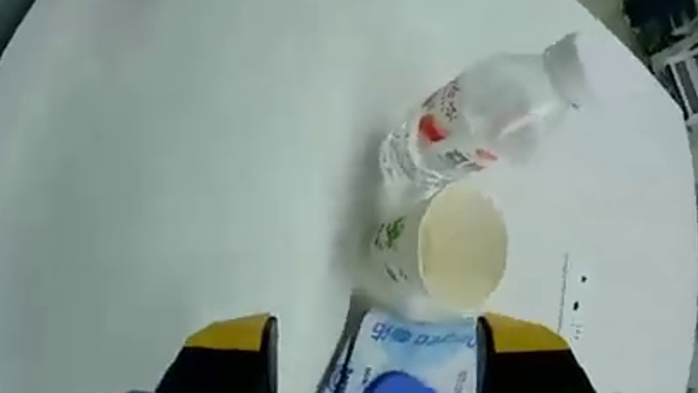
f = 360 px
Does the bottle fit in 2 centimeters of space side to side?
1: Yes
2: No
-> 2
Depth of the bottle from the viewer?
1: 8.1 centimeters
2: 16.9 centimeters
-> 2
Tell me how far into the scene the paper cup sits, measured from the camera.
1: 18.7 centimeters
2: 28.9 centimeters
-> 1
